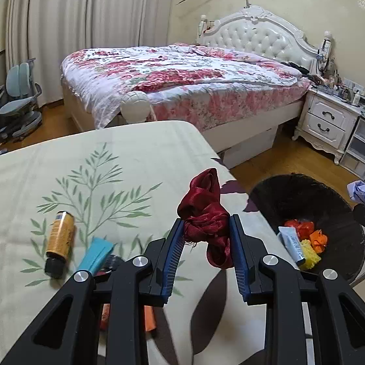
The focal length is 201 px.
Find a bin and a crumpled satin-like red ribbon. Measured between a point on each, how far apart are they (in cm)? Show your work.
Bin: at (344, 215), depth ≈ 36.8 cm
Crumpled satin-like red ribbon: at (203, 215), depth ≈ 11.8 cm
Gap in the image plane ≈ 32.4 cm
Depth gap = 36.8 - 11.8 = 25.0 cm
Distance = sqrt(gap in the image plane^2 + depth gap^2) = sqrt(32.4^2 + 25.0^2) = 40.9 cm
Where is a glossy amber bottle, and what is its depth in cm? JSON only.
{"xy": [60, 243], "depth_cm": 15.0}
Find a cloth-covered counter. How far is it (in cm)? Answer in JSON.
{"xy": [138, 150], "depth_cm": 31.9}
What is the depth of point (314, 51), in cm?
159.1
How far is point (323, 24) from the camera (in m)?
1.41
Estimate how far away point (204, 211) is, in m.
0.12
